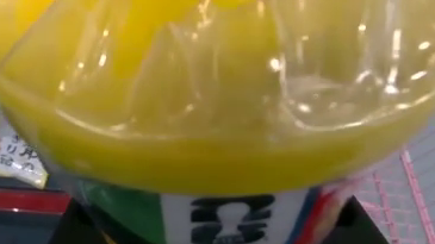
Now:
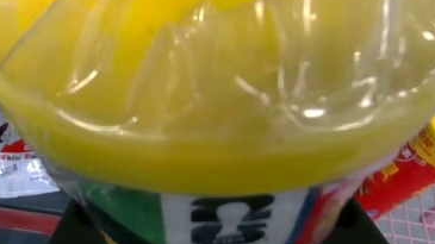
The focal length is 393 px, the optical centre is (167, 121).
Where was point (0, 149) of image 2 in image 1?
out of view
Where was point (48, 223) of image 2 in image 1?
out of view
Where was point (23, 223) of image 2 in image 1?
out of view
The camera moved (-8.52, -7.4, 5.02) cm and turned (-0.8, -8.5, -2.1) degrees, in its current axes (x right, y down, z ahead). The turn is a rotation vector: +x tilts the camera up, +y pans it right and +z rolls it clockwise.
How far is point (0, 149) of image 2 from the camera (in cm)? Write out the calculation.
Same point in image 1: out of view, so can't triangulate
Depth ≈ 69.1 cm
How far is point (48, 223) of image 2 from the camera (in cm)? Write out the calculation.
Same point in image 1: out of view, so can't triangulate
Depth ≈ 68.1 cm
